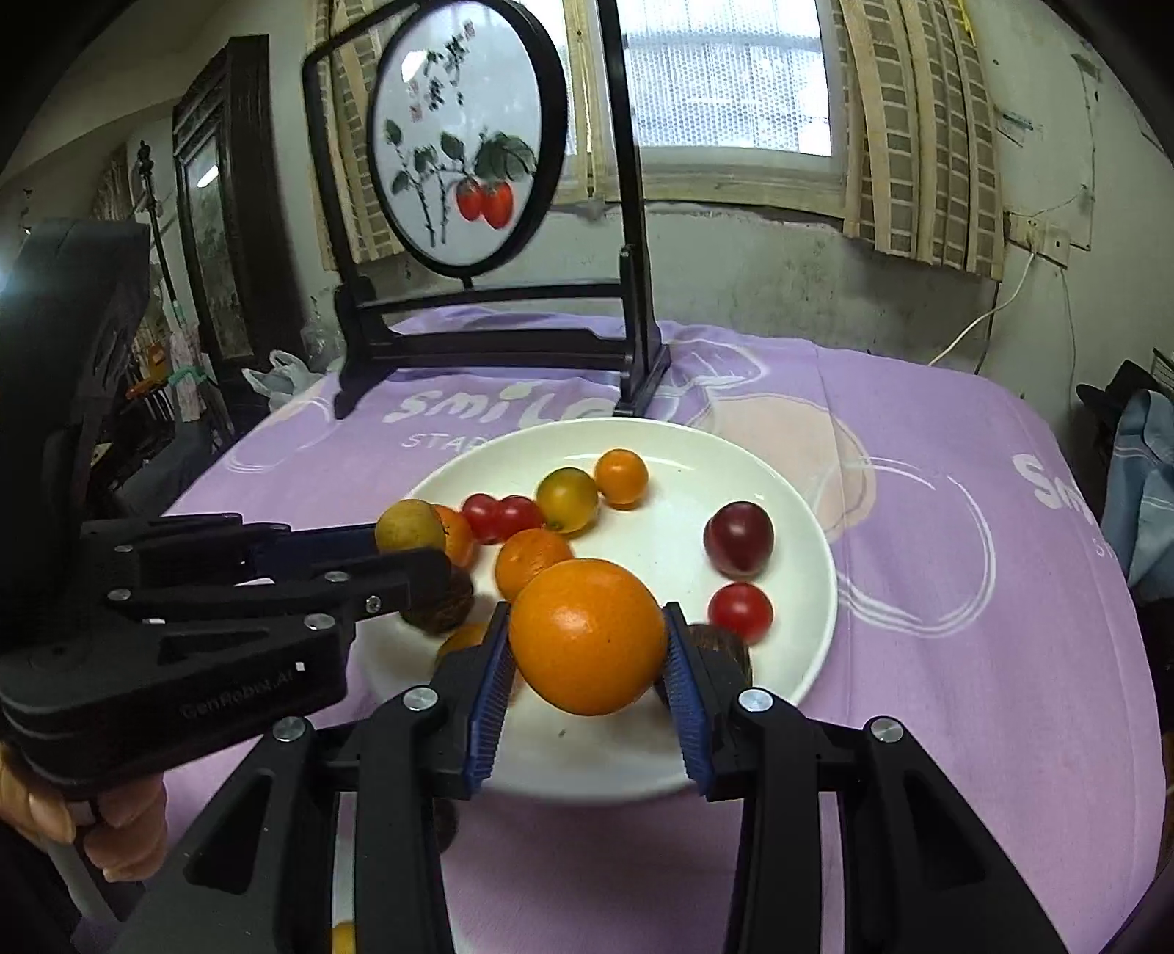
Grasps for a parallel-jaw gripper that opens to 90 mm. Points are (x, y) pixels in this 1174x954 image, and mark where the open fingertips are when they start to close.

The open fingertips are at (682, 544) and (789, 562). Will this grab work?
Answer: Yes

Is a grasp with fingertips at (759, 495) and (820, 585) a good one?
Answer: No

